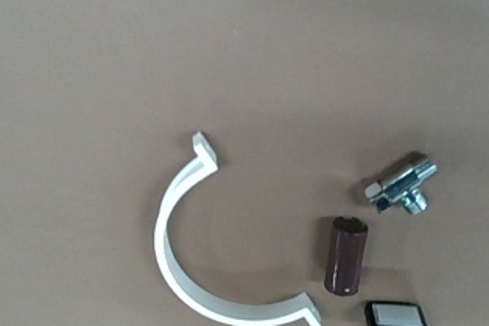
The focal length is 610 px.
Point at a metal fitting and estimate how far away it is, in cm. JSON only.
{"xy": [397, 189], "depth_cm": 48.2}
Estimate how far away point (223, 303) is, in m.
0.53
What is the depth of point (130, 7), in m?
0.44
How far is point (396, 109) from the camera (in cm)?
47.4
